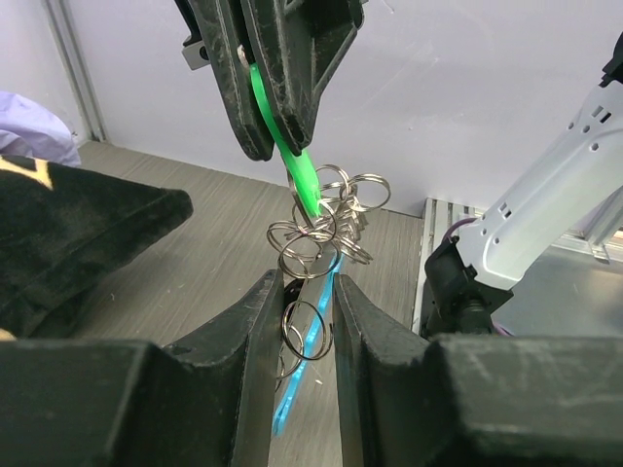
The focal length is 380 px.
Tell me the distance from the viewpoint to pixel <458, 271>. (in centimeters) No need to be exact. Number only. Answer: 39
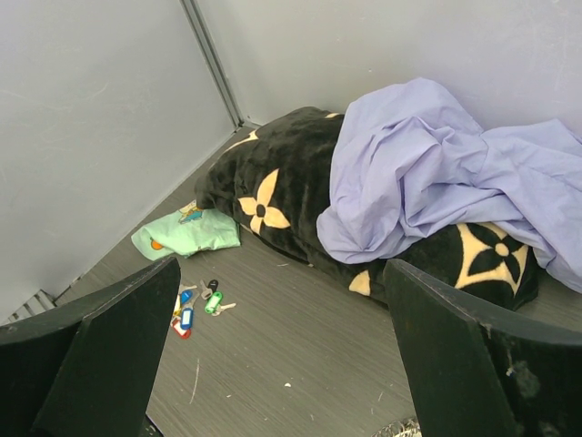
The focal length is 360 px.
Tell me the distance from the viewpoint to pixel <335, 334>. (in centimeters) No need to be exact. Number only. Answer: 64
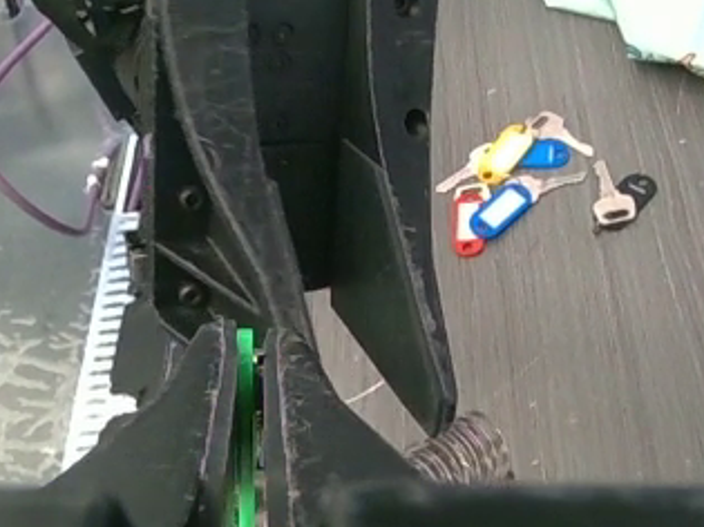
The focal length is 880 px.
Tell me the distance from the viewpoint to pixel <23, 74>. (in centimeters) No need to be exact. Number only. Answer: 82
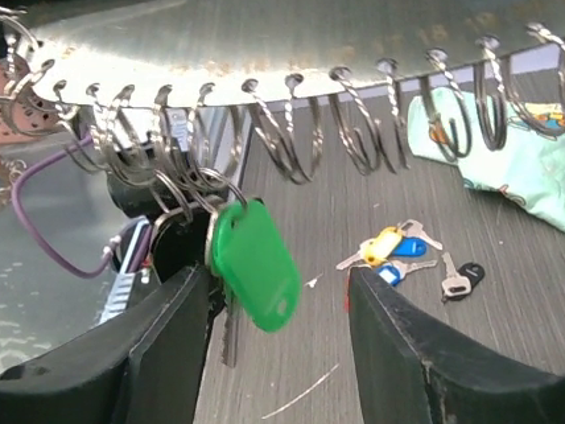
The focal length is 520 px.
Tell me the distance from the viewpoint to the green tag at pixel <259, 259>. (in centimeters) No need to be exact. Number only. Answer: 14
